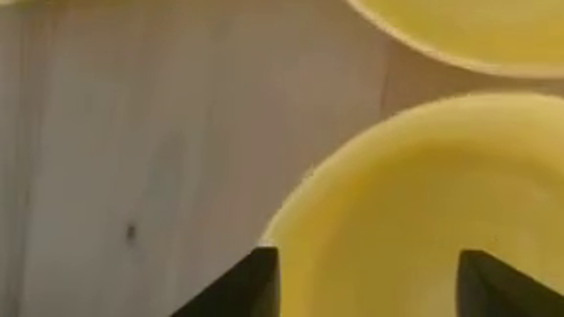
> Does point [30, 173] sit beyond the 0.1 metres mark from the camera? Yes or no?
yes
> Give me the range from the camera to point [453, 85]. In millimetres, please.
Maybe 192 millimetres.
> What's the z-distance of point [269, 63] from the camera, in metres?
Its depth is about 0.198 metres.
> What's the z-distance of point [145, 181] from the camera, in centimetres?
Around 19.9 centimetres.
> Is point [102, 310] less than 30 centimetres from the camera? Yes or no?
yes
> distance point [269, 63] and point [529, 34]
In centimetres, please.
Somewhere around 7.7 centimetres.
